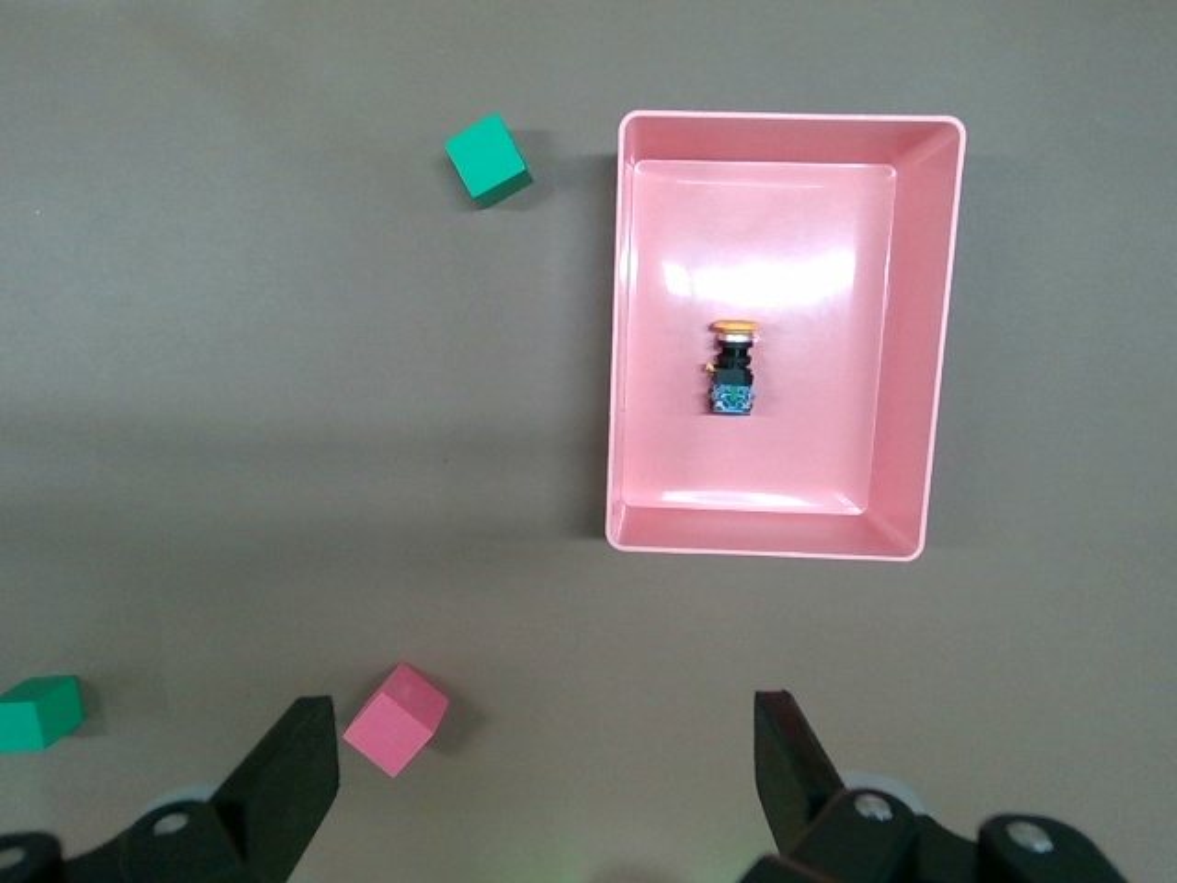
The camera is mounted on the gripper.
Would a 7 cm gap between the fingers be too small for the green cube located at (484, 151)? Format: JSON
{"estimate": false}
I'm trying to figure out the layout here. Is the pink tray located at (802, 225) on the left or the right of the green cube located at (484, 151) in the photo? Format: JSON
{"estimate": "right"}
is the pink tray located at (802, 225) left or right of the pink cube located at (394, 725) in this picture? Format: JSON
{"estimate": "right"}
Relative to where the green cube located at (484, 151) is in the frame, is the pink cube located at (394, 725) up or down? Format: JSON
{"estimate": "down"}
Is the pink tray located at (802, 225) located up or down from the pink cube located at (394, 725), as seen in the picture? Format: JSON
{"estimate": "up"}
